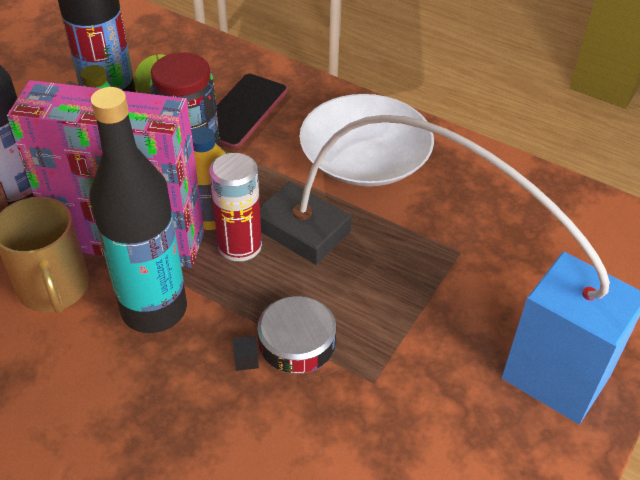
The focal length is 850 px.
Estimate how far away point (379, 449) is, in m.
0.855
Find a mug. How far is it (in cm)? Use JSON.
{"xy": [46, 263], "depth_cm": 89.8}
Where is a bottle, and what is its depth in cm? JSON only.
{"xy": [135, 223], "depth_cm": 81.6}
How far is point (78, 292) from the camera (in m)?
0.971
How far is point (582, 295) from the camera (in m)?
0.806
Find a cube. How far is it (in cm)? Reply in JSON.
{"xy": [245, 353], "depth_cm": 90.0}
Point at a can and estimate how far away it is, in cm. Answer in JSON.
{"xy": [236, 206], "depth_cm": 94.3}
